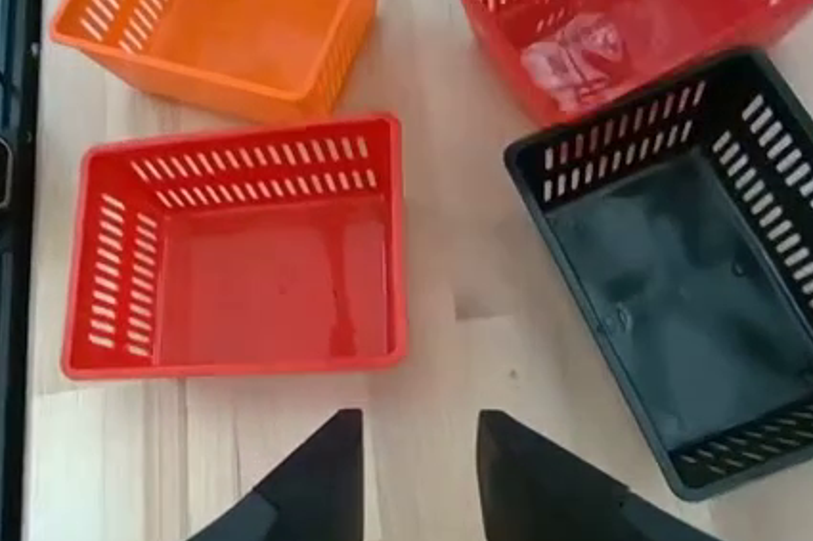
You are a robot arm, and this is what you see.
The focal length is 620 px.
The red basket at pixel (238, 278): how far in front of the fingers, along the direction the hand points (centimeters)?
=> 22.3 centimeters
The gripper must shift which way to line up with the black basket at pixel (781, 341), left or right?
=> right
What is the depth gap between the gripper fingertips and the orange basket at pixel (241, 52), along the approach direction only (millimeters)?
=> 306 millimeters
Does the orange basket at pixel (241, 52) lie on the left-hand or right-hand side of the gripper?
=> left
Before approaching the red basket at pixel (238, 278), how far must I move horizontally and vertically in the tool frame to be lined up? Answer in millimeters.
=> left: 79 millimeters and down: 32 millimeters
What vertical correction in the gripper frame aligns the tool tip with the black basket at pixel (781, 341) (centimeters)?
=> down: 4.4 centimeters
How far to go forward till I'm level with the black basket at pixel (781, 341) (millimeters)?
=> 160 millimeters
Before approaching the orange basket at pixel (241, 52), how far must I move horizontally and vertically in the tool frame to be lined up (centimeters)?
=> left: 8.5 centimeters and up: 8.4 centimeters
